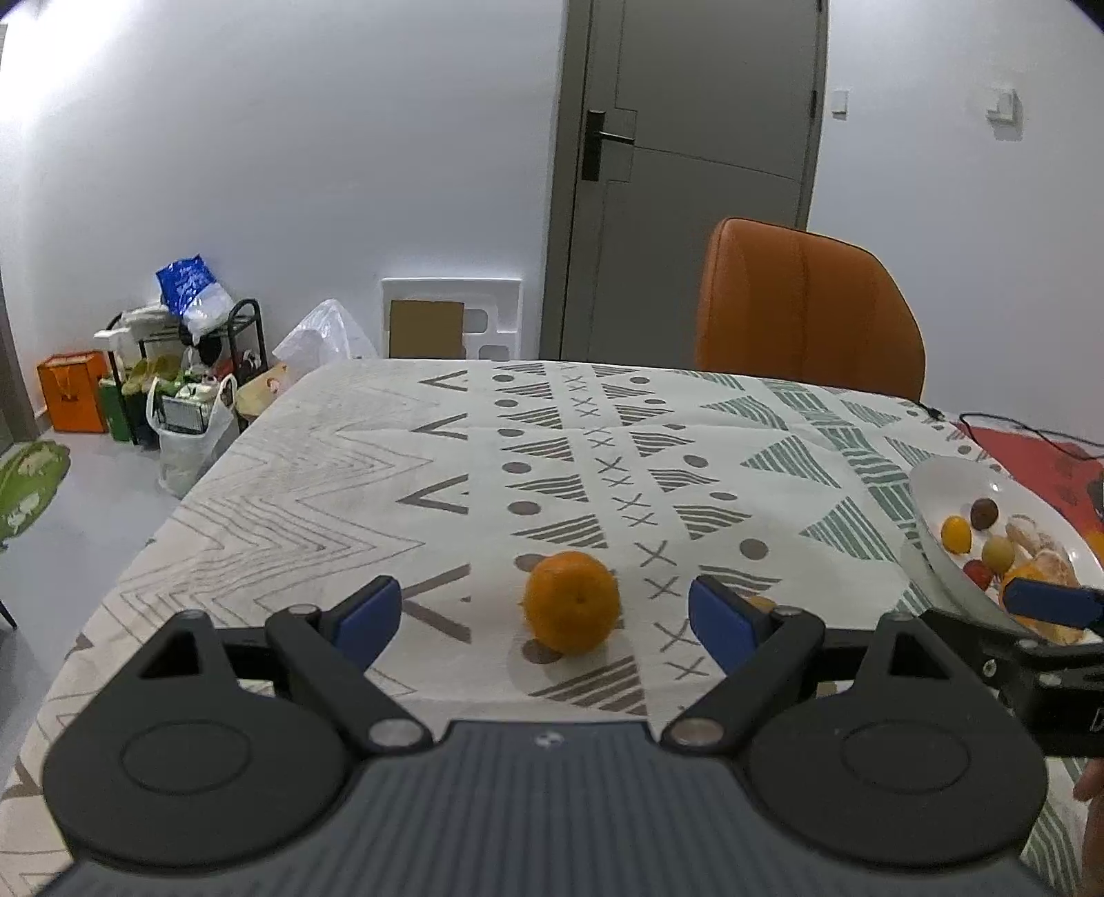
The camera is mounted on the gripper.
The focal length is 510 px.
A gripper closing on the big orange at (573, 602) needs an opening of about 4.1 cm.
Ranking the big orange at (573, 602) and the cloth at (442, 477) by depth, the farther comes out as the cloth.
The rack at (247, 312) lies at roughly 151.8 cm from the camera.
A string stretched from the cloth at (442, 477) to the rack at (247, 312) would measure 164.1 cm.
